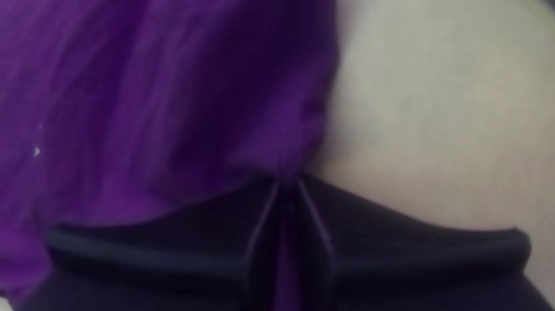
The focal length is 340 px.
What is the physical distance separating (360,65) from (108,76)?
0.121 meters

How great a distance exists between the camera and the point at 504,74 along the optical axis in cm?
10.9

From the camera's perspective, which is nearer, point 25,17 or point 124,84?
point 124,84

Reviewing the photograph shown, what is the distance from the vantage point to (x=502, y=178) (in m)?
0.107

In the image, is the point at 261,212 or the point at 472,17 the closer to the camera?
the point at 261,212

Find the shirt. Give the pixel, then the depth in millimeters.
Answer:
[117,67], 150 millimeters

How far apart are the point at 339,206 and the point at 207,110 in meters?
0.066

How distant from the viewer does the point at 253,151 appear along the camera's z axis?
0.119 meters

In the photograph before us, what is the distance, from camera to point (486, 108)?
11.1 centimetres

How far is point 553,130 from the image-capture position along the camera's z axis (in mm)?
102

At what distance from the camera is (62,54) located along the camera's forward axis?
15.8cm

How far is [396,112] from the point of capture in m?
0.120

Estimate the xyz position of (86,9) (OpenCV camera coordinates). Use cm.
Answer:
(-11.1, -7.8, 15.4)

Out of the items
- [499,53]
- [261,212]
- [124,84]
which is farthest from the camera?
[124,84]

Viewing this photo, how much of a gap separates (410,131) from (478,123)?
0.092 feet

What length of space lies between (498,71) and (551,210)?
6.3 centimetres

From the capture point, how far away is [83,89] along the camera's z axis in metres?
0.152

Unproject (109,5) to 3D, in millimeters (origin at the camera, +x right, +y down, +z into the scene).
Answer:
(-91, -76, 149)
